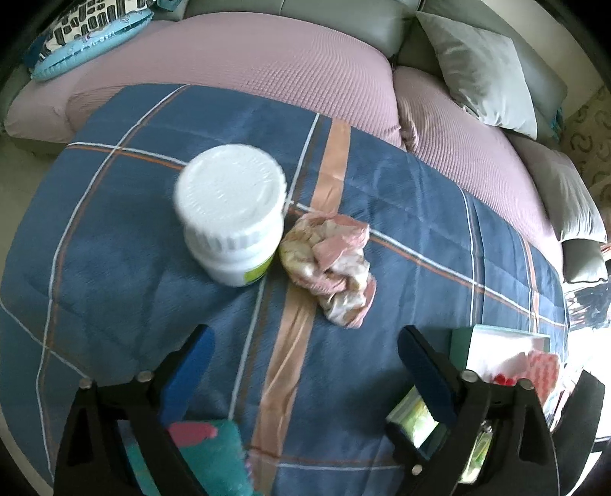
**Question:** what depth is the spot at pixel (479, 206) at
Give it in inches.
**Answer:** Its depth is about 11.1 inches.

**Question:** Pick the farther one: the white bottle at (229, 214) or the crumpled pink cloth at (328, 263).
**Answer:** It's the crumpled pink cloth.

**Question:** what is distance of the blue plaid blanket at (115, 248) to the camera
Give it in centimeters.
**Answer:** Looks like 14.7 centimeters.

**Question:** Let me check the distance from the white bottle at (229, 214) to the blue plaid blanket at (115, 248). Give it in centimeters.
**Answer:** They're about 13.9 centimeters apart.

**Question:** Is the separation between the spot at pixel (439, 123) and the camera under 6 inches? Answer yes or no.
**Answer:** no

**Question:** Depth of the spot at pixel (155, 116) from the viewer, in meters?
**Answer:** About 0.193 meters from the camera.

